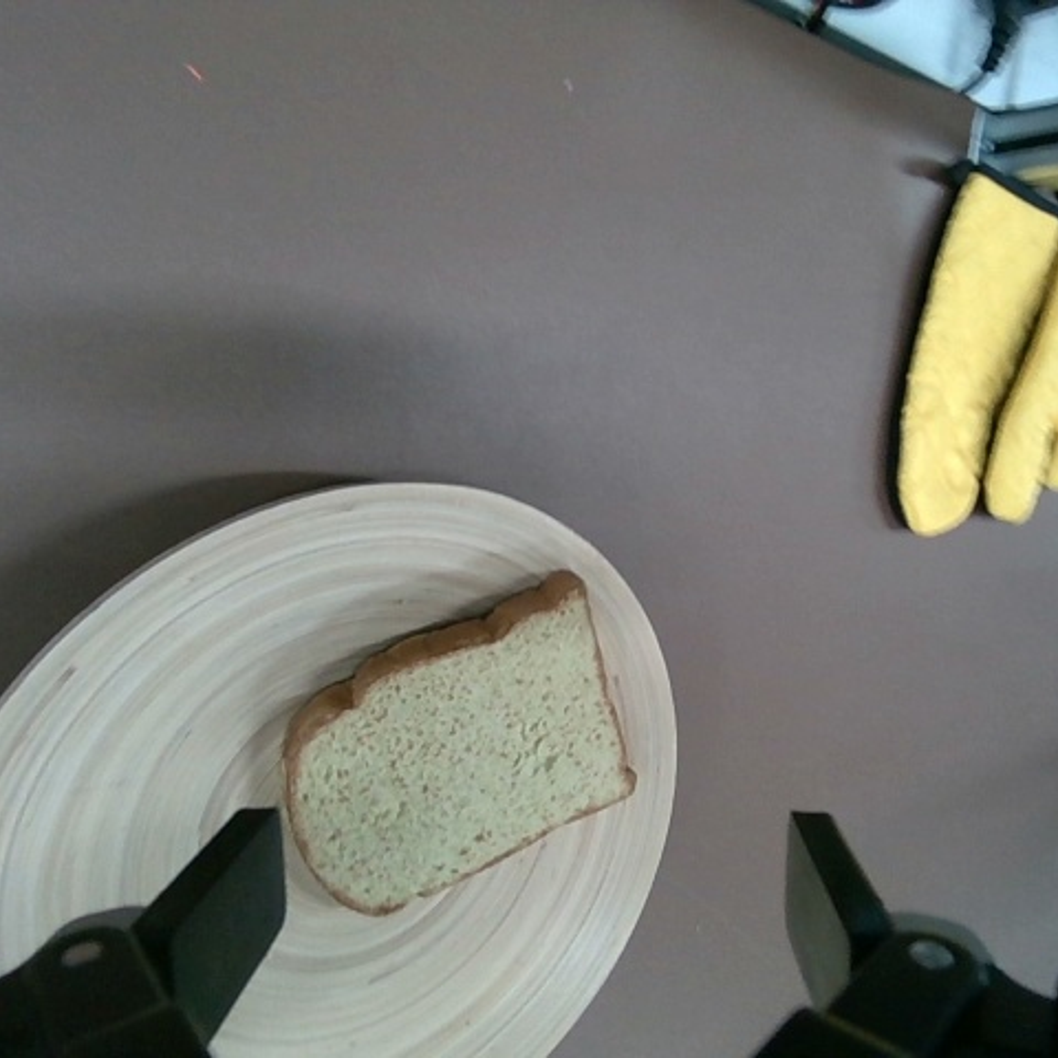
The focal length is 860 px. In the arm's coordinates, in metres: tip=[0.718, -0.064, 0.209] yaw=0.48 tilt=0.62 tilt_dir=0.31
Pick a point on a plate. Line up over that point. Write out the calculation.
Plate: pixel (137, 728)
Going straight down, the gripper lands at: (266, 633)
Offset right in the picture ≈ -0.047 m
Offset up in the picture ≈ -0.025 m
Picture right, in the arm's axes = (cos(yaw), sin(yaw)) = (cos(0.48), sin(0.48)) = (0.887, 0.462)
Picture up, in the arm's axes = (-sin(yaw), cos(yaw)) = (-0.462, 0.887)
Move = offset right × picture right + offset up × picture up = -0.047 × (0.887, 0.462) + (-0.025) × (-0.462, 0.887) = (-0.030, -0.044) m
Target = tip + move = (0.718, -0.064) + (-0.030, -0.044) = (0.688, -0.108) m
Length of the move = √((-0.030)² + (-0.044)²) = 0.053 m
Lined up before moving (within 0.02 m)? 0.053 ≥ 0.02, so no
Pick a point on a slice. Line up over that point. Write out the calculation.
Slice: pixel (472, 739)
Going straight down, the gripper lands at: (266, 633)
Offset right in the picture ≈ 0.074 m
Offset up in the picture ≈ -0.057 m
Picture right, in the arm's axes = (cos(yaw), sin(yaw)) = (cos(0.48), sin(0.48)) = (0.887, 0.462)
Picture up, in the arm's axes = (-sin(yaw), cos(yaw)) = (-0.462, 0.887)
Move = offset right × picture right + offset up × picture up = 0.074 × (0.887, 0.462) + (-0.057) × (-0.462, 0.887) = (0.092, -0.016) m
Target = tip + move = (0.718, -0.064) + (0.092, -0.016) = (0.810, -0.080) m
Length of the move = √(0.092² + (-0.016)²) = 0.093 m
Lined up before moving (within 0.02 m)? 0.093 ≥ 0.02, so no
